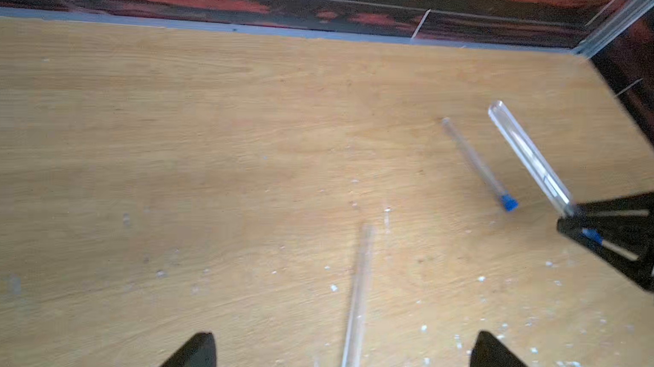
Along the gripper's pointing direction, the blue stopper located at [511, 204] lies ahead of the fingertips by 29.1cm.
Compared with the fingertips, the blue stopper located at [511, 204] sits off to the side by 24.7cm right.
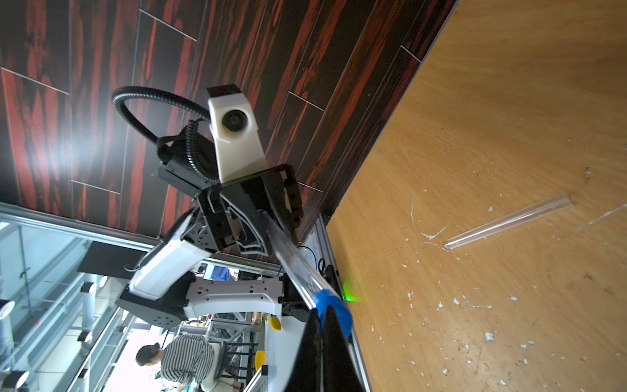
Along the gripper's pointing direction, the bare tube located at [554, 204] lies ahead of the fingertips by 15.6cm.
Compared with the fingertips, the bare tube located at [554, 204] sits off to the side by 26.4cm right.
